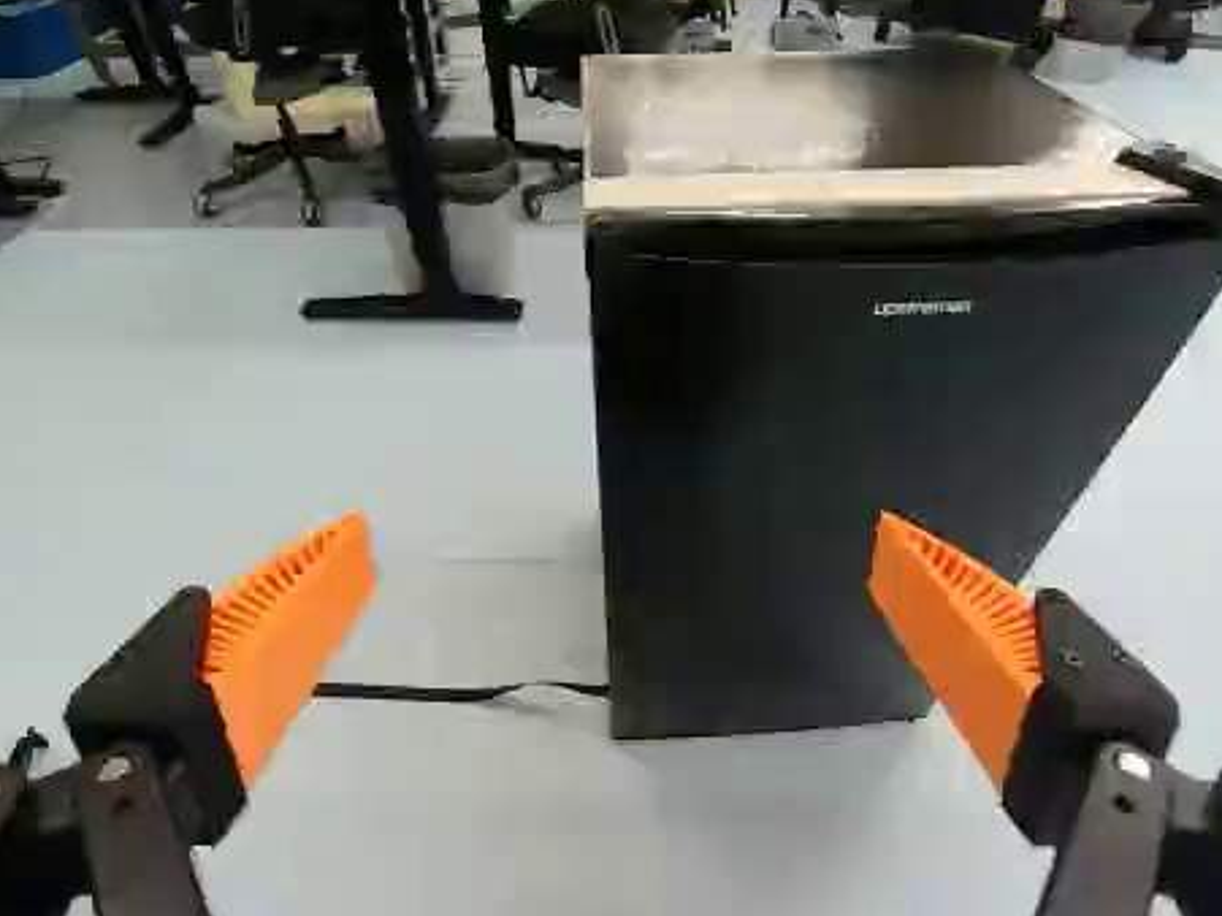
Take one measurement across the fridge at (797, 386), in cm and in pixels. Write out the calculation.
Actual size ≈ 45.4 cm
Opposite edges: (594, 397), (1168, 366)
Size in pixels = √((1168 − 594)² + (397 − 366)²) = 575 px
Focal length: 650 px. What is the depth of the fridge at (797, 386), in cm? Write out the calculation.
Distance = focal length × actual size / size in pixels = 650 × 45.4 / 575 = 51.3 cm
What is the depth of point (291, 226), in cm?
206.2
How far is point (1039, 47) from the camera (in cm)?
349.4
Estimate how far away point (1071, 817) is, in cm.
9.6
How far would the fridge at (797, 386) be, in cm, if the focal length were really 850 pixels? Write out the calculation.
Distance = focal length × actual size / size in pixels = 850 × 45.4 / 575 = 67.1 cm
